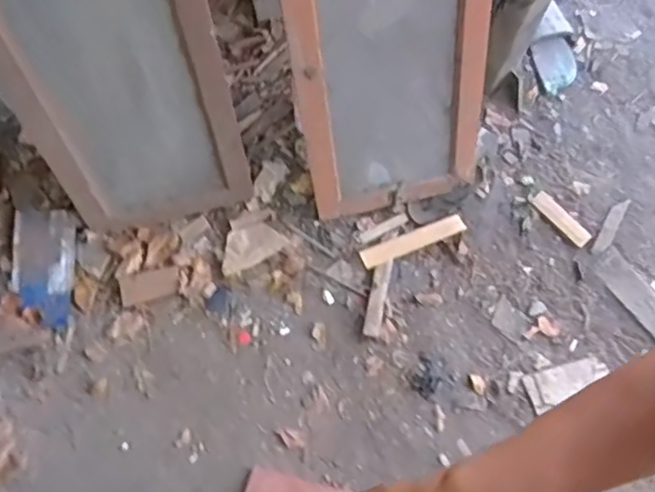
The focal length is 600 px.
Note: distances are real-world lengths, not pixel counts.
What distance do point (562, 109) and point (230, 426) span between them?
1.329 metres

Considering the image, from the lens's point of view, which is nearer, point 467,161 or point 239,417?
point 239,417

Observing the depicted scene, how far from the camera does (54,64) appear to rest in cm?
122.1

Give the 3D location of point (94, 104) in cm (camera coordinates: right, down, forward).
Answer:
(-51.8, -31.4, 133.1)

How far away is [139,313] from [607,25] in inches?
67.87

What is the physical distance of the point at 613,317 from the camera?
1583 millimetres

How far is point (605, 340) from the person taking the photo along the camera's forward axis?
1.553 m

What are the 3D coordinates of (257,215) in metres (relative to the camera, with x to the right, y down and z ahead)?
(-0.199, -0.087, 1.709)

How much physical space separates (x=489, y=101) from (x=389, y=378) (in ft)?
2.829

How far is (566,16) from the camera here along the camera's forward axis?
1.964m

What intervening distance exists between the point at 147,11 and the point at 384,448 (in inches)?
44.17

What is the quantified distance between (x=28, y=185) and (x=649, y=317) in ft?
5.671

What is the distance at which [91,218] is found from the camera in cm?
163.1

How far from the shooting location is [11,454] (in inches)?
56.93

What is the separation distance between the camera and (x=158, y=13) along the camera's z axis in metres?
1.180

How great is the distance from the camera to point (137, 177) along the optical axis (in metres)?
1.527

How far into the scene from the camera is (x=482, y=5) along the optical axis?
134.8cm

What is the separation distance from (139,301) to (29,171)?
0.505 meters

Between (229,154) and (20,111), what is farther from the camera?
(229,154)

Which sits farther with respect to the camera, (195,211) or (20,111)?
(195,211)

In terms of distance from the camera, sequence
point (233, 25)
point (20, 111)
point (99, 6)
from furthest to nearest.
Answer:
point (233, 25) > point (20, 111) > point (99, 6)

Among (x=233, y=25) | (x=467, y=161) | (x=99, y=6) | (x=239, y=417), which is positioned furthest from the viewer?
(x=233, y=25)

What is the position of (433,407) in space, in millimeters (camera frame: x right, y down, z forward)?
(264, 404, 1493)
